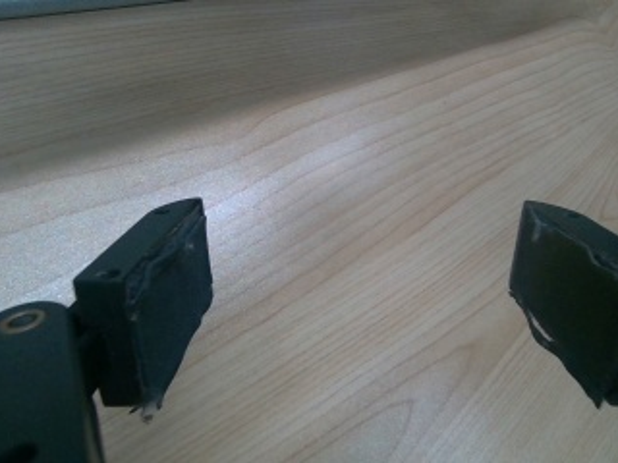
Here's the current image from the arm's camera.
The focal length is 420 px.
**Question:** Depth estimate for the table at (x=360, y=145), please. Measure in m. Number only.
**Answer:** 0.192

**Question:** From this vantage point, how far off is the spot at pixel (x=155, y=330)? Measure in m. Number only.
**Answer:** 0.078

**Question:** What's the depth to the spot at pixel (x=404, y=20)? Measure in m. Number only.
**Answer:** 0.241

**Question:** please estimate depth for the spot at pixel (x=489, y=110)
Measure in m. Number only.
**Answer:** 0.240

